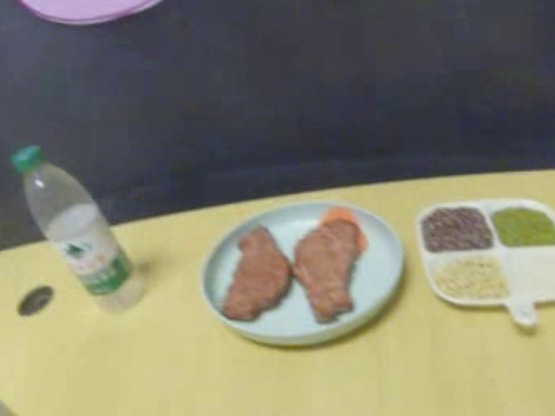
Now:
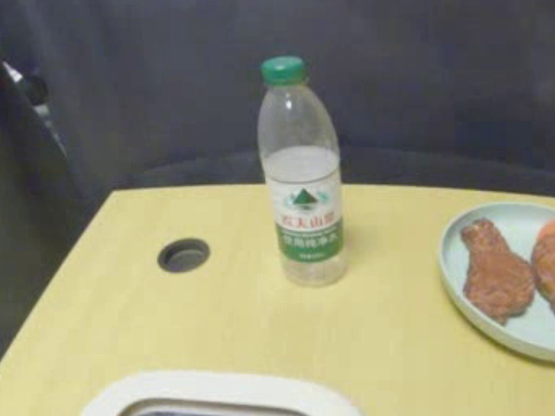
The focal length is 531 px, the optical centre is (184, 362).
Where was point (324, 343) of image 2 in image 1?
[116, 358]
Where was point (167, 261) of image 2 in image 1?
[24, 307]
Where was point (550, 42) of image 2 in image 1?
[327, 41]
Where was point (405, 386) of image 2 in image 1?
[167, 383]
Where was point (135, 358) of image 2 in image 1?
out of view
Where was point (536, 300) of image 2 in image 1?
[294, 291]
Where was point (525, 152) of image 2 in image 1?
[336, 150]
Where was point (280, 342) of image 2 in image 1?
[86, 361]
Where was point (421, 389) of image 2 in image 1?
[179, 385]
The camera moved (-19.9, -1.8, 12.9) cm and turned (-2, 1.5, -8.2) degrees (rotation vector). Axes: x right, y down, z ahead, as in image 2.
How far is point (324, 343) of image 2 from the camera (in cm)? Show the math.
Match in image 1: (116, 358)
Lens distortion: small
With the camera's turn undone = (116, 358) rotated by (2, -1.5, 8.2) degrees = (104, 329)
Shift in x = 104 - 324 = -220 px
Pixels from centre = 104 - 184 = -80 px
Depth = (focal length * move right - pixels from centre * move ahead) / shift = (531 * (-19.9) - (-80) * 12.9) / (-220) = (-10566.9 - (-1032)) / (-220) = -9534.9 / (-220) = 43.3 cm
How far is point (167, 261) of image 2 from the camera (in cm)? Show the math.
Match in image 1: (24, 307)
Lens distortion: too large to triangulate
Estimated depth: about 55.8 cm
